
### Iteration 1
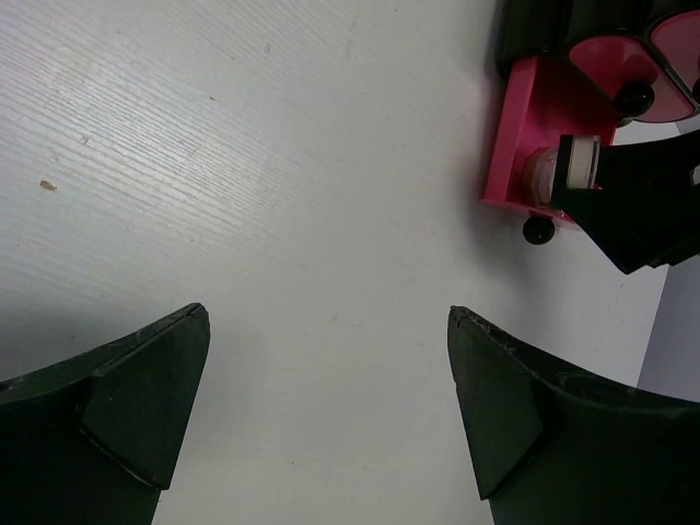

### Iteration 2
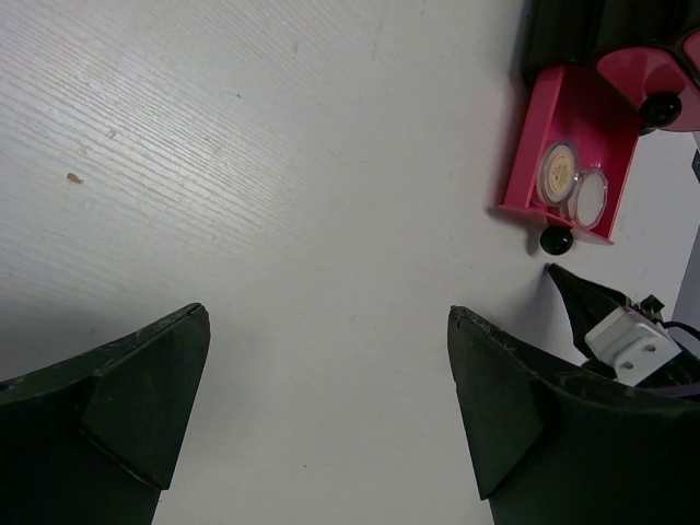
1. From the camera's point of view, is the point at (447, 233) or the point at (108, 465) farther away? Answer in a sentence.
Of the point at (108, 465) and the point at (447, 233), the one sitting further away is the point at (447, 233).
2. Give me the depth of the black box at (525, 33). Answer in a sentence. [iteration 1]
The camera depth at the black box at (525, 33) is 368mm.
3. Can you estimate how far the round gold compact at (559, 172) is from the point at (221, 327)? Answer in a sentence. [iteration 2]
In the real scene, the point at (221, 327) and the round gold compact at (559, 172) are separated by 333mm, point to point.
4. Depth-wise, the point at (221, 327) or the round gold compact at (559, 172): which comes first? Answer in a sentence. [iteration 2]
Between the point at (221, 327) and the round gold compact at (559, 172), the one that comes first in depth is the point at (221, 327).
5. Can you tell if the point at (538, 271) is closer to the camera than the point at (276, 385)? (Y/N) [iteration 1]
N
